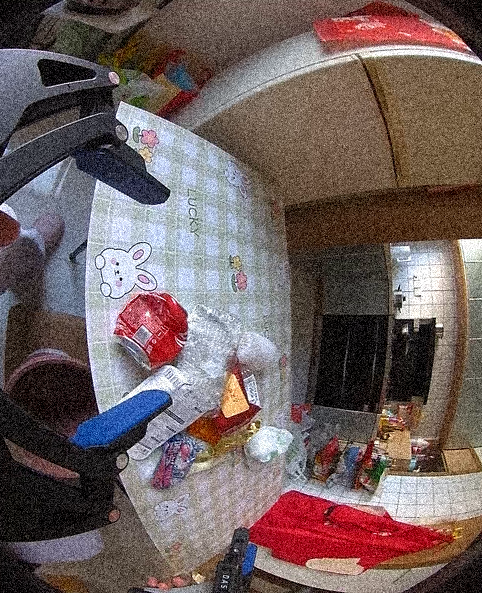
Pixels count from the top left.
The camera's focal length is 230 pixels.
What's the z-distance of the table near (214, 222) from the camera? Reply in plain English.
The table near (214, 222) sits about 43.3 cm away.
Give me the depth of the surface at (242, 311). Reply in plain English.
49.5 cm or so.
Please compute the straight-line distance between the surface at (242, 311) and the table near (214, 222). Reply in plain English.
approx 19.9 cm
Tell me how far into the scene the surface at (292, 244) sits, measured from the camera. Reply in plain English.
Maybe 103.7 cm.
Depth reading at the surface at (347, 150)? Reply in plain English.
46.6 cm or so.
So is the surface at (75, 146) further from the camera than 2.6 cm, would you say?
Yes.
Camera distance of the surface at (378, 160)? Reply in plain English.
46.2 cm.
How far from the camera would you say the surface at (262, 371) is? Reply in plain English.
55.1 cm.
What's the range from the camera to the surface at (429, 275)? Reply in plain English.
185.1 cm, roughly.
